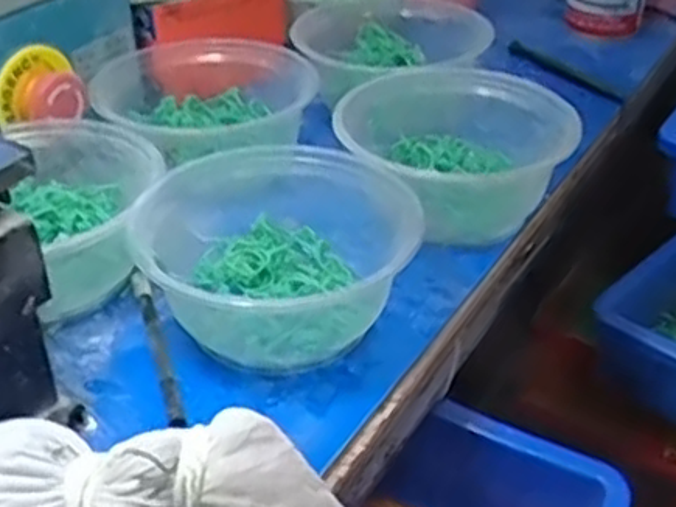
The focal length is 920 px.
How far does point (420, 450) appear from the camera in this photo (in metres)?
0.531

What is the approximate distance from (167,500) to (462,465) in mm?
242

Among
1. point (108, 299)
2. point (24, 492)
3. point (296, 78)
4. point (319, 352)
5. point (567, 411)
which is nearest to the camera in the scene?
point (24, 492)

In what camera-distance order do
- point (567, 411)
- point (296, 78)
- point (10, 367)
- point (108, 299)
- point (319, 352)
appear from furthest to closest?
point (567, 411), point (296, 78), point (108, 299), point (319, 352), point (10, 367)

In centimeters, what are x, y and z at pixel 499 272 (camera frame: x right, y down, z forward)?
(9.2, 1.1, 52.0)

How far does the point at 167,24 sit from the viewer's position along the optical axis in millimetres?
629

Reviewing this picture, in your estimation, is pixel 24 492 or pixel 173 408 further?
pixel 173 408

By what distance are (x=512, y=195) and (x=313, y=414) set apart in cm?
15.9

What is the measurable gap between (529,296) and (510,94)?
0.361m

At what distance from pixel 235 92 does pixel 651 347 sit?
0.331m

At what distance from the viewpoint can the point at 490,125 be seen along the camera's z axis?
1.856 feet

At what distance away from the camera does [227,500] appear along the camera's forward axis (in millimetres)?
326

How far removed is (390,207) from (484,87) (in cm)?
13.3

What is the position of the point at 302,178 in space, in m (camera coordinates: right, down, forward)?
(-0.019, -0.040, 0.489)

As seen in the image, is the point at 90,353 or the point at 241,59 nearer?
the point at 90,353

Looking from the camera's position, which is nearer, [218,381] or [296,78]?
[218,381]

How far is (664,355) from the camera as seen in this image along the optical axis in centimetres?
61.4

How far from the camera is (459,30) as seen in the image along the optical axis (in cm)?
65.2

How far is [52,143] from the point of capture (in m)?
0.520

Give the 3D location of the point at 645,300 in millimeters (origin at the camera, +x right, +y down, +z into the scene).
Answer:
(245, 38, 721)

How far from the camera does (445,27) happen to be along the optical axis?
658 mm

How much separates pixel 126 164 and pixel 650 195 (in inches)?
16.59

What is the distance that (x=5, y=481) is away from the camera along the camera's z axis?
32.1cm
